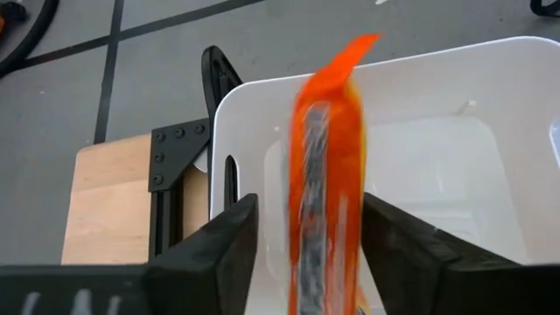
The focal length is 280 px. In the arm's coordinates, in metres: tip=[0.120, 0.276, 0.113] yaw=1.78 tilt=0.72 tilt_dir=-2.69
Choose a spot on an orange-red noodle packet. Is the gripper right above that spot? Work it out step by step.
Orange-red noodle packet: pixel (325, 166)
Going straight down, the gripper lands at: (308, 209)
Error right in the picture: about 0.008 m
Error up in the picture: about 0.010 m
Picture right, in the arm's axes = (cos(yaw), sin(yaw)) = (cos(1.78), sin(1.78)) = (-0.208, 0.978)
Picture up, in the arm's axes = (-sin(yaw), cos(yaw)) = (-0.978, -0.208)
Move = error right * picture right + error up * picture up = 0.008 * (-0.208, 0.978) + 0.010 * (-0.978, -0.208) = (-0.011, 0.006) m
New position = tip + move = (0.120, 0.276) + (-0.011, 0.006) = (0.109, 0.282) m
Length of the move = sqrt((-0.011)^2 + 0.006^2) = 0.013 m
Lined up (within 0.02 m)? 0.013 < 0.02, so yes
